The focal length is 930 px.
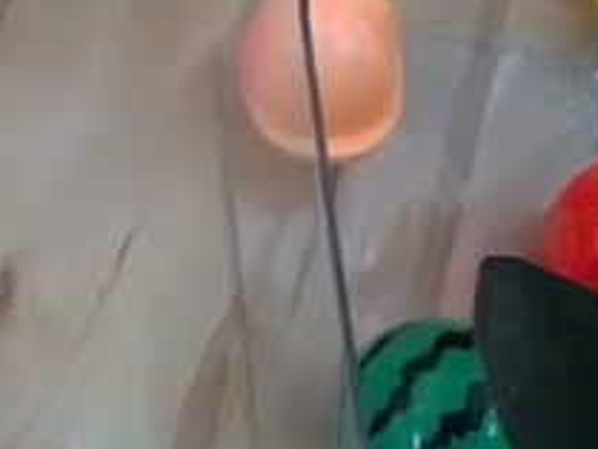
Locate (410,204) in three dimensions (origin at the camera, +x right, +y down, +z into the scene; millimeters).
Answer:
(36, -7, 320)

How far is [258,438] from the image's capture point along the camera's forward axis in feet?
0.900

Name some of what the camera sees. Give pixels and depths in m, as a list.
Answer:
- peach-coloured fruit (321, 61): 0.272 m

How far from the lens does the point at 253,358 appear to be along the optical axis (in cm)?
28.1

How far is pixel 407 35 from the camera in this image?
0.343 meters

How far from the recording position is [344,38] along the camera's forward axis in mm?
274

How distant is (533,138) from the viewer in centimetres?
34.8

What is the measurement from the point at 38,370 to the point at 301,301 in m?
0.084

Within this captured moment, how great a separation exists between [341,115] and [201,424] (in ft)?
0.321

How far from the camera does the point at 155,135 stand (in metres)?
0.292

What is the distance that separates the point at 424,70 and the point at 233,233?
0.329 ft

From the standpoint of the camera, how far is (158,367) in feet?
0.884

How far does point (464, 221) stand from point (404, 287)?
3.4 centimetres

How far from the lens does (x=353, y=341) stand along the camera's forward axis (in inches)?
11.63

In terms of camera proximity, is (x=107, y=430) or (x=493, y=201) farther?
(x=493, y=201)

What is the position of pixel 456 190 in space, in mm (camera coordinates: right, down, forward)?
(52, -12, 329)

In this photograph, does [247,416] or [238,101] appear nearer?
[247,416]

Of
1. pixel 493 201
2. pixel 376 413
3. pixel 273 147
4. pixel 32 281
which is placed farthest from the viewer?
pixel 493 201
